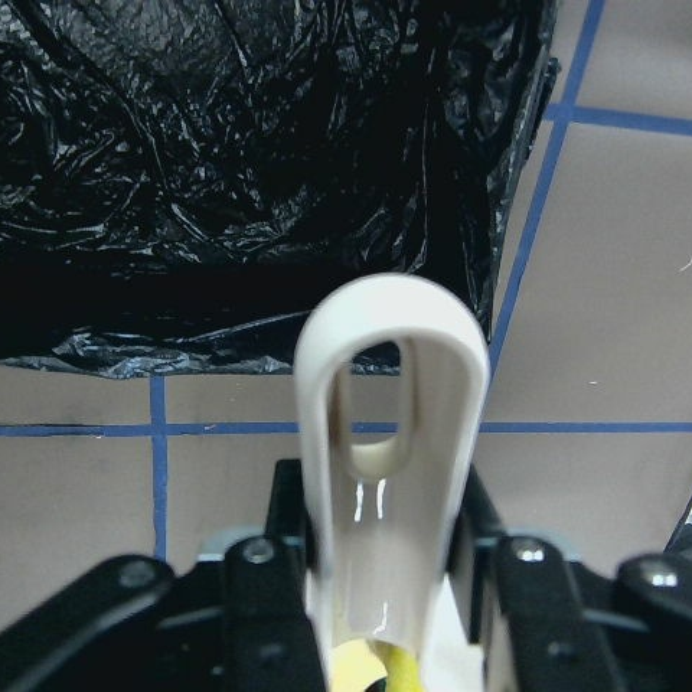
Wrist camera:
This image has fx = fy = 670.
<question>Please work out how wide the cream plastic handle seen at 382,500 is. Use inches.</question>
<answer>1.3in</answer>
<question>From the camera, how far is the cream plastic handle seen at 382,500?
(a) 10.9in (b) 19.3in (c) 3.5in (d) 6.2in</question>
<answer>(d) 6.2in</answer>
